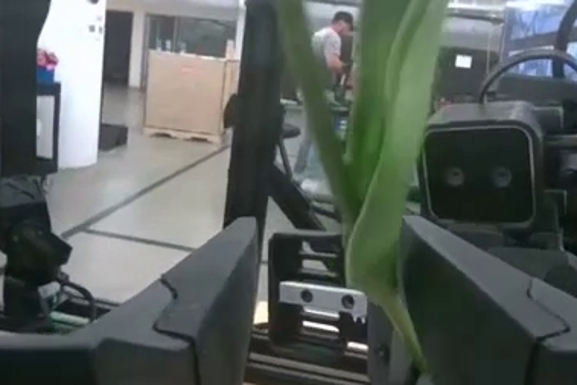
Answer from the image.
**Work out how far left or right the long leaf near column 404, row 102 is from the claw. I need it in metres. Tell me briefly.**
Something like 0.012 meters right.

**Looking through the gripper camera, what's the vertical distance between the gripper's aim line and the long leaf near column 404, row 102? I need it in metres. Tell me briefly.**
0.032 meters up relative to the gripper axis.

